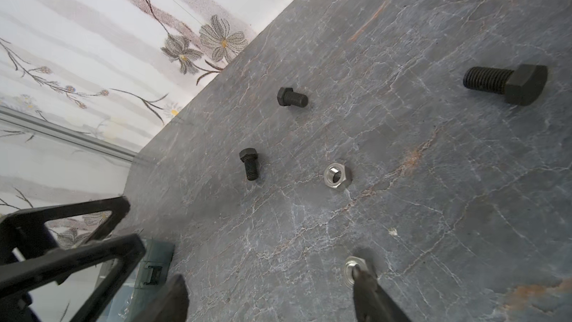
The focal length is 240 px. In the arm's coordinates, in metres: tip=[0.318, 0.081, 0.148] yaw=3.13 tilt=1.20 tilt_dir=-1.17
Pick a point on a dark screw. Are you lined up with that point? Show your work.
Dark screw: pixel (521, 84)
Going straight down, the gripper lands at: (403, 297)
Offset right in the picture ≈ 0.111 m
Offset up in the picture ≈ 0.103 m
Picture right, in the arm's axes = (cos(yaw), sin(yaw)) = (cos(3.13), sin(3.13)) = (-1.000, 0.012)
Picture up, in the arm's axes = (-sin(yaw), cos(yaw)) = (-0.012, -1.000)
Move = offset right * picture right + offset up * picture up = 0.111 * (-1.000, 0.012) + 0.103 * (-0.012, -1.000) = (-0.112, -0.102) m
Goal = tip + move = (0.318, 0.081) + (-0.112, -0.102) = (0.206, -0.021) m
Length of the move = sqrt((-0.112)^2 + (-0.102)^2) = 0.151 m
Lined up (within 0.02 m)? 0.151 >= 0.02, so no
